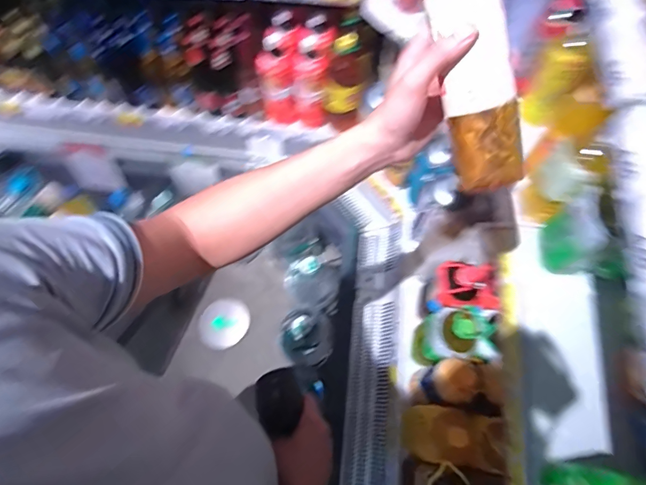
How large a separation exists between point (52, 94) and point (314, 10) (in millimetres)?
957

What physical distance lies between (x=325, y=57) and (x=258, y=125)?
347 mm

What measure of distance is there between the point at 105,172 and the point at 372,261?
3.218 feet

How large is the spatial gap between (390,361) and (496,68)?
0.949 meters

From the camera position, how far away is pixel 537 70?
789 mm

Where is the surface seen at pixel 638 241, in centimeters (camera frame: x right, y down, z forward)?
(31.0, -0.1, 41.7)

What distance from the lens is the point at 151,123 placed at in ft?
4.714

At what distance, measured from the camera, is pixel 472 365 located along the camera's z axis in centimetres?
83.6

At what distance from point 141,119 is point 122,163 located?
17.0 cm

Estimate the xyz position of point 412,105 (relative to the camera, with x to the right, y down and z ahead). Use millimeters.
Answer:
(79, -122, 370)

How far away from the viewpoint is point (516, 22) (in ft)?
2.638

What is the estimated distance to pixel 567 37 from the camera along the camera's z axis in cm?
72.1

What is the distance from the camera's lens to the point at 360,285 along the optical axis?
131.1cm

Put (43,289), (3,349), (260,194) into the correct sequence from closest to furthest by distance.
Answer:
(3,349), (43,289), (260,194)

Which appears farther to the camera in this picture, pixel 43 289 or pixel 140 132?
pixel 140 132

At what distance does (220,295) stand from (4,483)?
1.486 meters

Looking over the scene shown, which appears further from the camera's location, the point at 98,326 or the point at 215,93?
the point at 215,93

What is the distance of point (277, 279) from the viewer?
5.376ft

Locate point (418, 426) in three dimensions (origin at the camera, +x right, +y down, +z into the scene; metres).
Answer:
(0.199, 0.385, 0.870)

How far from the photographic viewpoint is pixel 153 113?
1.436m

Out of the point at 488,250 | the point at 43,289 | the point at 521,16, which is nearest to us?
the point at 43,289

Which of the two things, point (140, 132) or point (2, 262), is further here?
point (140, 132)

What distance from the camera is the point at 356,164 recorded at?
0.414 m
